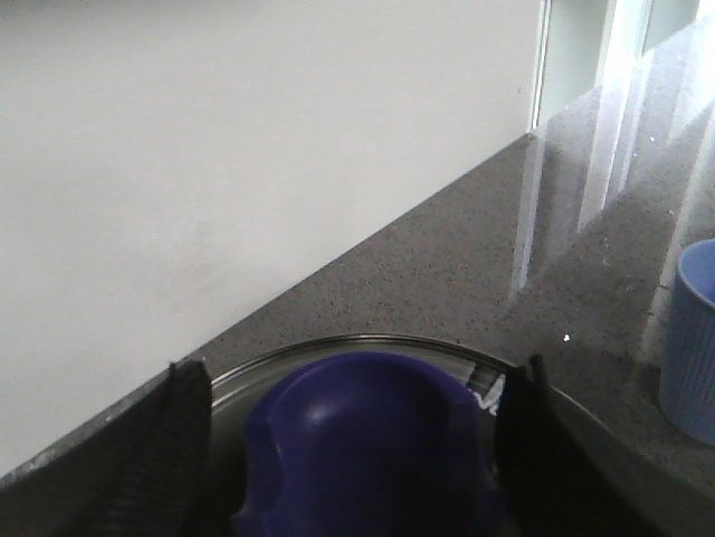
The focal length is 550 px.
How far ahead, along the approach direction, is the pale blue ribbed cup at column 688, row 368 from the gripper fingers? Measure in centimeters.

Around 17.7 centimetres

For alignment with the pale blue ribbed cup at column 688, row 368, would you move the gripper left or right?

Right

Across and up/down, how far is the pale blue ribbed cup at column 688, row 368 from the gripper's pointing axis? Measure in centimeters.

Right 19.4 centimetres, down 10.7 centimetres

